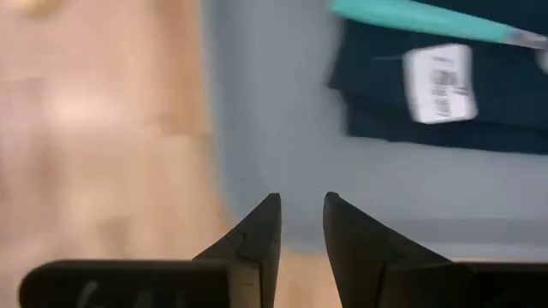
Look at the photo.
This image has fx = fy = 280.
the surface at x=176, y=132 z distance from camera (cm) = 26
the surface at x=214, y=23 depth (from camera) (cm) = 23
the surface at x=56, y=222 depth (from camera) (cm) = 31
depth margin the surface at x=138, y=144 over the surface at x=476, y=108 (cm) = 8
the surface at x=212, y=229 observed depth (cm) = 26
